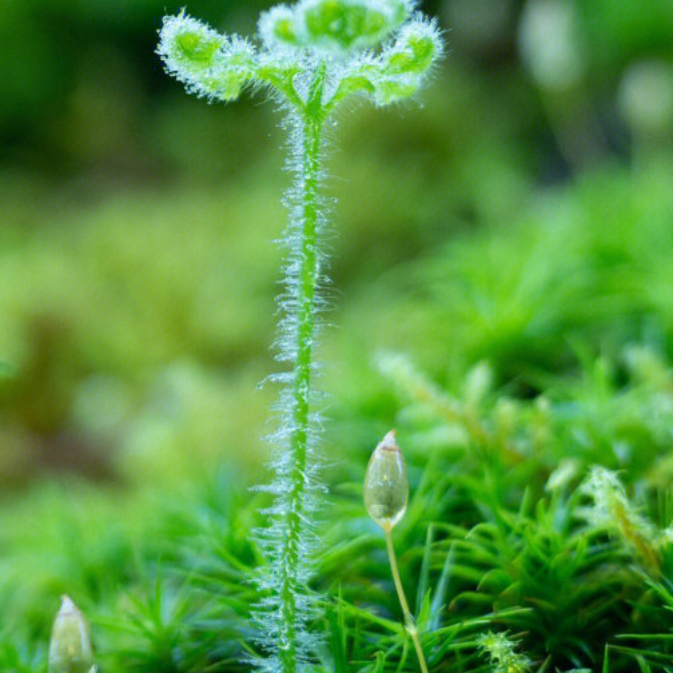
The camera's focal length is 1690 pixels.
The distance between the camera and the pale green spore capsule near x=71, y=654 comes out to nine centimetres.
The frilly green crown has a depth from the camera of nine centimetres.
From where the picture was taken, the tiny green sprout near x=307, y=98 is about nine centimetres away.
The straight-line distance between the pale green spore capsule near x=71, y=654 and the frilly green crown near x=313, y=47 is three centimetres.
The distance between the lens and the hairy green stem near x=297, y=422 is ten centimetres.
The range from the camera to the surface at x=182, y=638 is eleven centimetres.
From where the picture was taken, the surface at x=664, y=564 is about eleven centimetres away.
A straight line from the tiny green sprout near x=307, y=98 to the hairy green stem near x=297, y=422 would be two centimetres long.
